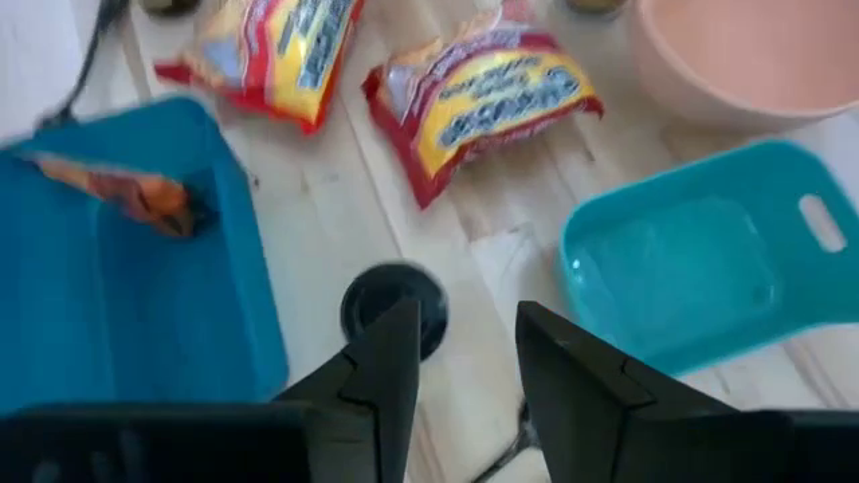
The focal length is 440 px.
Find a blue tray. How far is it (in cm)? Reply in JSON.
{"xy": [702, 274], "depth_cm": 27.6}
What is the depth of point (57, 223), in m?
0.273
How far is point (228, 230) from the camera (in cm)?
22.8
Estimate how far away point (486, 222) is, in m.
0.293
